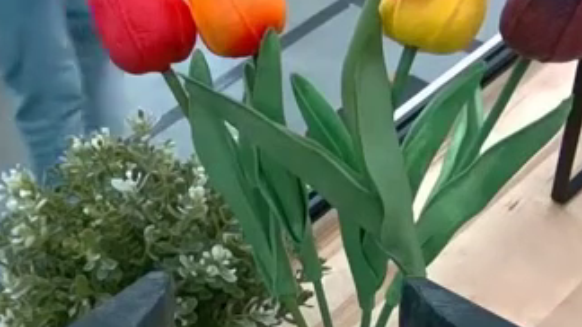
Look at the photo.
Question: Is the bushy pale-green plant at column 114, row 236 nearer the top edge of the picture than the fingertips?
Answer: yes

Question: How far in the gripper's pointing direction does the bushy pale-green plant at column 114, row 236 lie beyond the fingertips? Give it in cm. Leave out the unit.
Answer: 15.6

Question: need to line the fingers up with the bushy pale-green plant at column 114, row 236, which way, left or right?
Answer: left

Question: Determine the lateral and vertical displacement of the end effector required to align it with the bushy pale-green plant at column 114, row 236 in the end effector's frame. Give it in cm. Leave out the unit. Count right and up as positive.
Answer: [-7.1, -5.2]

